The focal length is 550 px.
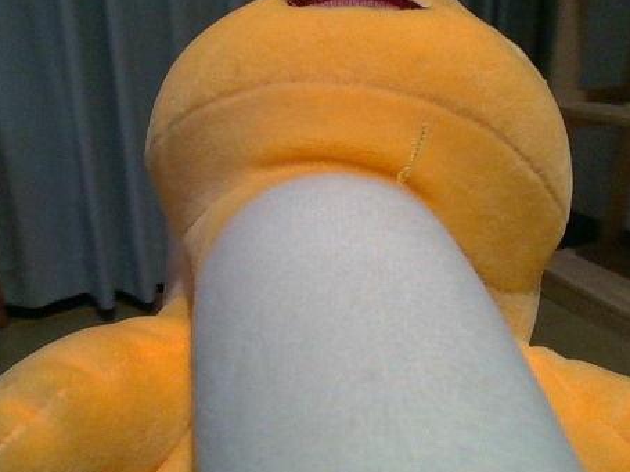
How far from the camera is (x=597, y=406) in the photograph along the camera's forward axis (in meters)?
0.11

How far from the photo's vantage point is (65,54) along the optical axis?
1100mm

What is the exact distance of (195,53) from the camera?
0.371 ft

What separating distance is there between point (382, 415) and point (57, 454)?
48mm

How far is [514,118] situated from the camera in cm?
10.6

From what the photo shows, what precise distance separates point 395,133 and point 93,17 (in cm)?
117.7

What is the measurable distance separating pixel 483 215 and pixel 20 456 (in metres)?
0.09

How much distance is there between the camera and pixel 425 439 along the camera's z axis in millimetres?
74

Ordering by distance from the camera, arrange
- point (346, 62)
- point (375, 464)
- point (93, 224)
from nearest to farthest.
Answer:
point (375, 464) → point (346, 62) → point (93, 224)

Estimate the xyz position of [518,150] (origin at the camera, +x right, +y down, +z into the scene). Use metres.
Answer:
(0.038, -0.016, 0.106)

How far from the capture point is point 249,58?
0.10 metres

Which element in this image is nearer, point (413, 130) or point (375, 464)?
point (375, 464)

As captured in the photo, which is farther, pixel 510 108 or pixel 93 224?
pixel 93 224

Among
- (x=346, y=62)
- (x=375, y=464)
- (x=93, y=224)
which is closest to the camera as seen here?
(x=375, y=464)

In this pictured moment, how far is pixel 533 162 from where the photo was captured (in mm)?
109

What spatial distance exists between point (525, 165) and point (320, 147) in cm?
3.9

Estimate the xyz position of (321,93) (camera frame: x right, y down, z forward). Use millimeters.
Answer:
(1, -26, 101)

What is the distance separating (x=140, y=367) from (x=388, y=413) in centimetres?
4.4

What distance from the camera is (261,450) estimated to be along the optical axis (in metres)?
0.08

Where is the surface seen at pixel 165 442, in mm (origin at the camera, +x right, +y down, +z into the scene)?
(-25, 35, 92)

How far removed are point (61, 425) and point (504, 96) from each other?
0.10 metres

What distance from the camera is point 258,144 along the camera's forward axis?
0.10 meters
